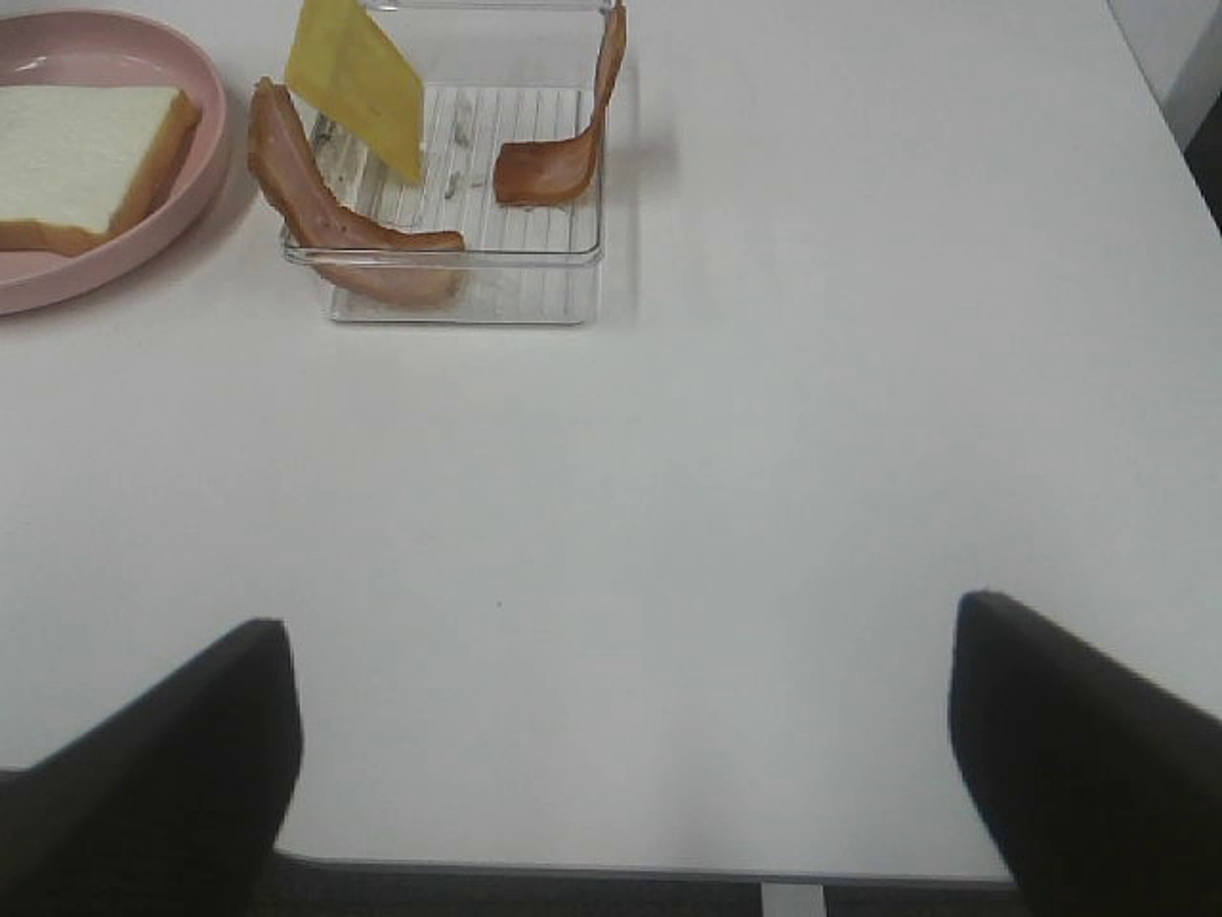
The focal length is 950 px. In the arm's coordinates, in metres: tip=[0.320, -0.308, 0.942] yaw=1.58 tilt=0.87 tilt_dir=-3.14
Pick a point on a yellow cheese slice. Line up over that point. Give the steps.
Yellow cheese slice: pixel (346, 67)
Spot straight below the gripper: (591, 842)
Offset right in the image: about -0.116 m
Offset up in the image: about 0.334 m
Image right, in the arm's axes = (cos(yaw), sin(yaw)) = (cos(1.58), sin(1.58)) = (-0.009, 1.000)
Image up, in the arm's axes = (-sin(yaw), cos(yaw)) = (-1.000, -0.009)
Move = offset right * image right + offset up * image up = -0.116 * (-0.009, 1.000) + 0.334 * (-1.000, -0.009) = (-0.333, -0.119) m
Goal = tip + move = (0.320, -0.308) + (-0.333, -0.119) = (-0.013, -0.427) m
Length of the move = sqrt((-0.333)^2 + (-0.119)^2) = 0.354 m
Already lined up (within 0.02 m)? 0.354 >= 0.02, so no
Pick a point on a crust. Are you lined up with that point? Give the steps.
Crust: pixel (20, 234)
Spot straight below the gripper: (591, 842)
Offset right in the image: about -0.260 m
Offset up in the image: about 0.257 m
Image right, in the arm's axes = (cos(yaw), sin(yaw)) = (cos(1.58), sin(1.58)) = (-0.009, 1.000)
Image up, in the arm's axes = (-sin(yaw), cos(yaw)) = (-1.000, -0.009)
Move = offset right * image right + offset up * image up = -0.260 * (-0.009, 1.000) + 0.257 * (-1.000, -0.009) = (-0.255, -0.262) m
Goal = tip + move = (0.320, -0.308) + (-0.255, -0.262) = (0.065, -0.570) m
Length of the move = sqrt((-0.255)^2 + (-0.262)^2) = 0.366 m
Lined up (within 0.02 m)? 0.366 >= 0.02, so no
